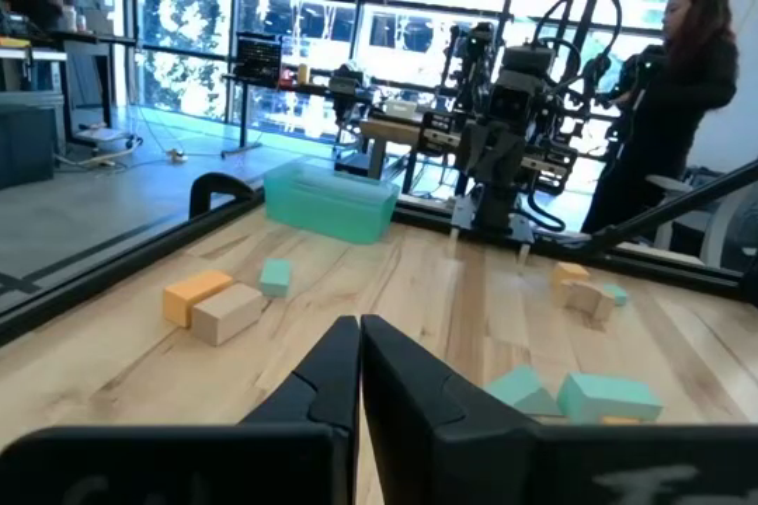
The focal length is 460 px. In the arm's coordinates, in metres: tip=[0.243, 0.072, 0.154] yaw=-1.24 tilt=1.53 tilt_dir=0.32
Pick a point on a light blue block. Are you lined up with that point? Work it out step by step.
Light blue block: pixel (275, 271)
Going straight down, the gripper lands: below the picture
Offset right in the picture ≈ -0.036 m
Offset up in the picture ≈ 0.361 m
Picture right, in the arm's axes = (cos(yaw), sin(yaw)) = (cos(-1.24), sin(-1.24)) = (0.325, -0.946)
Picture up, in the arm's axes = (-sin(yaw), cos(yaw)) = (0.946, 0.325)
Move = offset right × picture right + offset up × picture up = -0.036 × (0.325, -0.946) + 0.361 × (0.946, 0.325) = (0.330, 0.151) m
Target = tip + move = (0.243, 0.072) + (0.330, 0.151) = (0.573, 0.223) m
Length of the move = √(0.330² + 0.151²) = 0.363 m
Lined up (within 0.02 m)? 0.363 ≥ 0.02, so no
